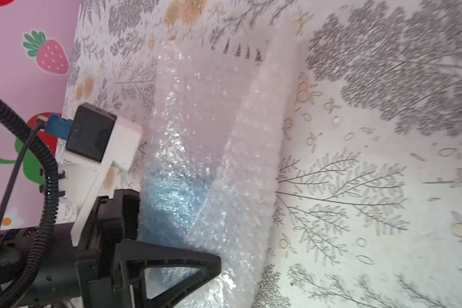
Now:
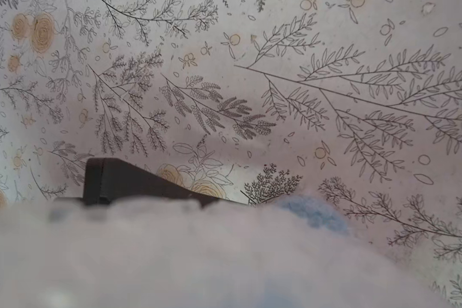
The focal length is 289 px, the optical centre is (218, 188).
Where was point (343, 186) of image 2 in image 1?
[305, 271]
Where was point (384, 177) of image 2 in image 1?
[334, 261]
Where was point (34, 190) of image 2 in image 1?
hidden
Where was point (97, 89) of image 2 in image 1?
hidden
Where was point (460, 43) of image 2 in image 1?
[366, 143]
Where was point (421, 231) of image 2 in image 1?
out of view
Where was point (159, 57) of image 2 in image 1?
hidden
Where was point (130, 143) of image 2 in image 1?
hidden
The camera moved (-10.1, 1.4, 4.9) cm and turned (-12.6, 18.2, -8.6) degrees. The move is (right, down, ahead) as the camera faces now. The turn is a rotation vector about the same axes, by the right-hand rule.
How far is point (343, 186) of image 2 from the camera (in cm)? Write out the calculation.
Same point in image 1: (305, 271)
Lens distortion: small, but non-square pixels can throw off triangulation
Estimated depth ≈ 20.2 cm
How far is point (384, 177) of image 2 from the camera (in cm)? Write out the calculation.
Same point in image 1: (334, 261)
Lens distortion: small, but non-square pixels can throw off triangulation
Estimated depth ≈ 19.2 cm
